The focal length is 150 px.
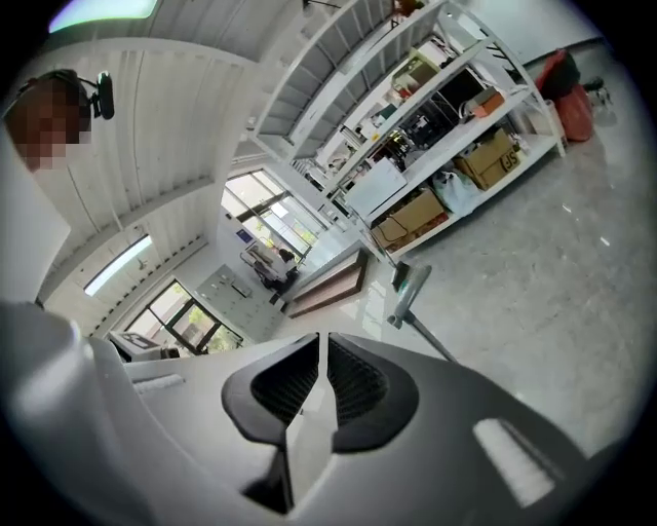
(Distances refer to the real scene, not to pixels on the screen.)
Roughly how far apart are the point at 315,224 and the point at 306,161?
5057 millimetres

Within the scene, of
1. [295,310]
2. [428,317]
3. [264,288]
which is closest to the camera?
[428,317]

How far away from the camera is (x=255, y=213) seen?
16.395ft

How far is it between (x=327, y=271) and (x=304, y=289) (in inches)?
26.60

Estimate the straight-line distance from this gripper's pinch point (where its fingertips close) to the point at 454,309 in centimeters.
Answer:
86.7

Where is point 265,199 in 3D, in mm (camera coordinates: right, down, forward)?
(-2349, -2356, 5562)

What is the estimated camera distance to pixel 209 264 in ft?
10.986

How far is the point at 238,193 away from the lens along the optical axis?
492.9 centimetres

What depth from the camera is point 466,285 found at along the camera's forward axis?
2.169 feet

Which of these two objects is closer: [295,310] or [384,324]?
[384,324]

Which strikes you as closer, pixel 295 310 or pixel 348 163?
pixel 348 163

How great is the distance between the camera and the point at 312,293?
2.394m

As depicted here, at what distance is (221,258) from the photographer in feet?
11.777

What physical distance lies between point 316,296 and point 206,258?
3163 mm

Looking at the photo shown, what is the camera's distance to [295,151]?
3.397ft

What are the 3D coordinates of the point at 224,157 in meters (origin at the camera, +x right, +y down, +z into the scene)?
(-1.717, -1.739, 2.065)

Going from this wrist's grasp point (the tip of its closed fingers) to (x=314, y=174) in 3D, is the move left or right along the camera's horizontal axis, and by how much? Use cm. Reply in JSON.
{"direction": "left", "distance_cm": 8.7}

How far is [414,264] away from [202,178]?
3403 mm

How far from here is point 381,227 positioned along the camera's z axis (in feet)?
3.711

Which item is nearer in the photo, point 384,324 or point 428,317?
point 428,317

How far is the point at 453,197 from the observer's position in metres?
0.823

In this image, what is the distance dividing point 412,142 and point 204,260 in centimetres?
525.2

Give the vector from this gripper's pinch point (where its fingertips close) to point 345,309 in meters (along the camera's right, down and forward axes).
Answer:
(0.196, 0.430, 1.385)

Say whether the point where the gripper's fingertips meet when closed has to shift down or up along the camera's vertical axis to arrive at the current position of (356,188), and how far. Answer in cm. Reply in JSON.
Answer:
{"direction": "up", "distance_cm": 57.5}

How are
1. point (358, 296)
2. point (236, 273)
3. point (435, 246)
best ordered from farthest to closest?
point (236, 273) → point (358, 296) → point (435, 246)

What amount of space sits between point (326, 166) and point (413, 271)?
3.569 feet

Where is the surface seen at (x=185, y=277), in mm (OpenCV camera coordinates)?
(-3241, 392, 2853)
